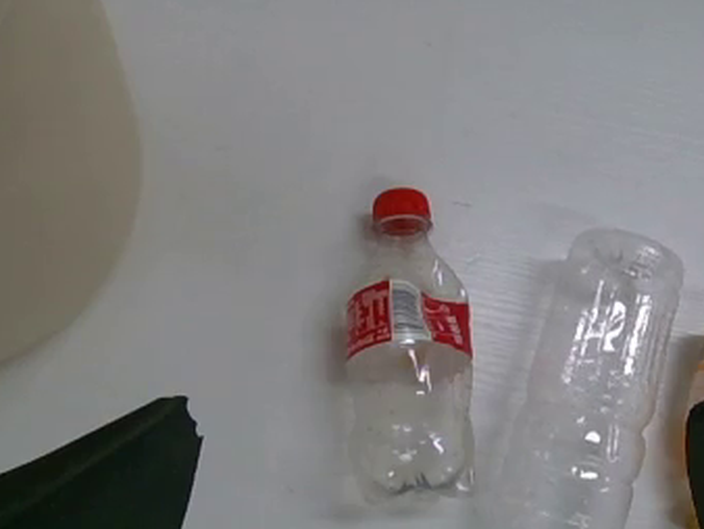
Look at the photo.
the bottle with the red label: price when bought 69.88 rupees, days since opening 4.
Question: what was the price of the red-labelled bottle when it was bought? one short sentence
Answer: it cost 69.88 rupees when it was bought.

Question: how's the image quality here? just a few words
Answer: a bit soft and grainy

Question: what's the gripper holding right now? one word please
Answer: nothing

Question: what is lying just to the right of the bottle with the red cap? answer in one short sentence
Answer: a clear, empty-looking plastic bottle with no label is lying to its right.

Question: The point at (334,157) is how far from the red-capped bottle seen at (409,353) in meters?
Answer: 0.133

